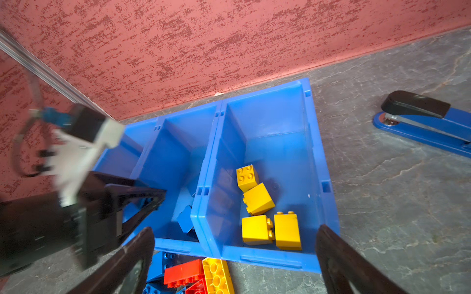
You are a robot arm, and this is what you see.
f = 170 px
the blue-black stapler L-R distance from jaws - 10.5 in to the right
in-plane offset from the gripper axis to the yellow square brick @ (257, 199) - 1.5 in to the right / 4.2 in down
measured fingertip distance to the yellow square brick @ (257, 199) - 7.0 in
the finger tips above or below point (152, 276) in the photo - above
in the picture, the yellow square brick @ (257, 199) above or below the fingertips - above
